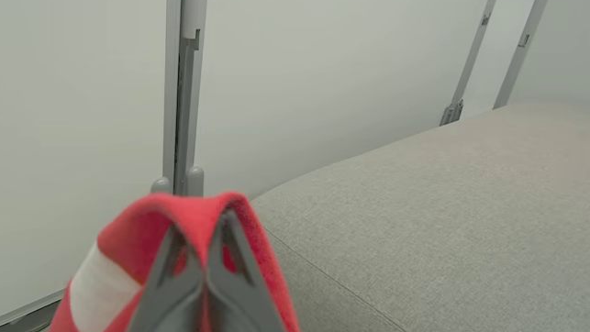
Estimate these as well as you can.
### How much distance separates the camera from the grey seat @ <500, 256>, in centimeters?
51.6 centimeters.

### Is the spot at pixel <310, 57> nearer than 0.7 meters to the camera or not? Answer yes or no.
No.

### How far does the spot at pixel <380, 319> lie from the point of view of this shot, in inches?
17.7 inches.

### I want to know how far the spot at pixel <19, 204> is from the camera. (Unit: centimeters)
60.0 centimeters.

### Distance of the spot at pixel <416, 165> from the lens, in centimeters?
70.3 centimeters.

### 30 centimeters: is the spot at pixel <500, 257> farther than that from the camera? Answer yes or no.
Yes.

